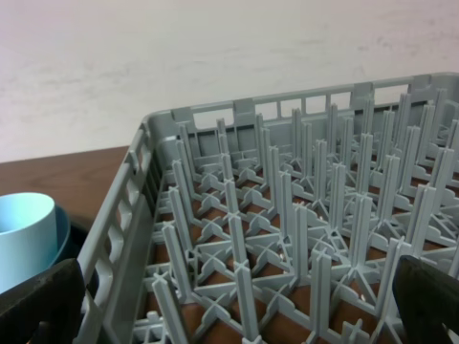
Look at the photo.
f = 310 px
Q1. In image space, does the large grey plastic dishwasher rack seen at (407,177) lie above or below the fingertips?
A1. above

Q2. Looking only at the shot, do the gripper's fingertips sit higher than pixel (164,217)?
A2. no

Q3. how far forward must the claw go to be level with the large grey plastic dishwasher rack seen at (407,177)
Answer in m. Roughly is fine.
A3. about 0.28 m

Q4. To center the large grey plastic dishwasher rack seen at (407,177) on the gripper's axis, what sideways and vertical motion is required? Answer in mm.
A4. 212 mm to the right; 96 mm down

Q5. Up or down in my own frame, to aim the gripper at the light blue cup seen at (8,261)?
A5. down

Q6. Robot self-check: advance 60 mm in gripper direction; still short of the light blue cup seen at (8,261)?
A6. yes

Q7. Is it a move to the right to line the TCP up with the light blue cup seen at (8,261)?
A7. no

